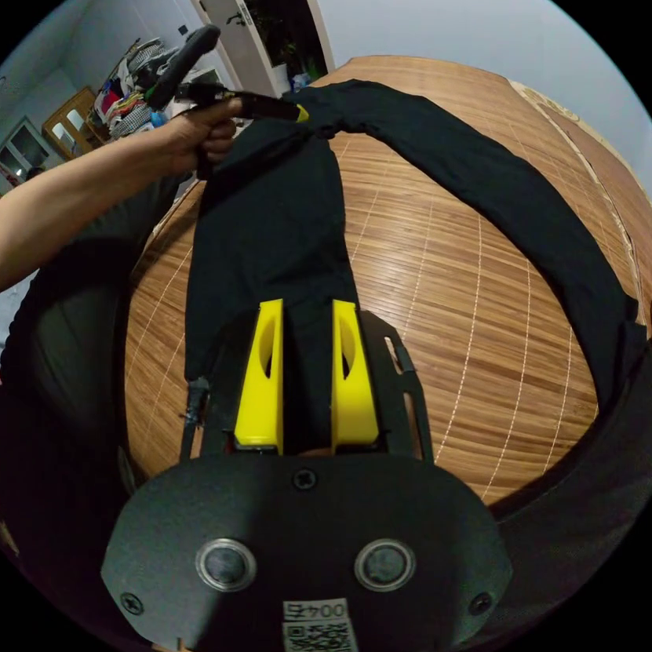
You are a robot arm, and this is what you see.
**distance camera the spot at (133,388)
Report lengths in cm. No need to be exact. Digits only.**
35

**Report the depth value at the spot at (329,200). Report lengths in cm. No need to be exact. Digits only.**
38

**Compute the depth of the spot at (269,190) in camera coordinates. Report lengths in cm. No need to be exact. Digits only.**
42

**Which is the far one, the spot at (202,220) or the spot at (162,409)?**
spot at (202,220)

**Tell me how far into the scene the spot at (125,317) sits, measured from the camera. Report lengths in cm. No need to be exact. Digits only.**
40

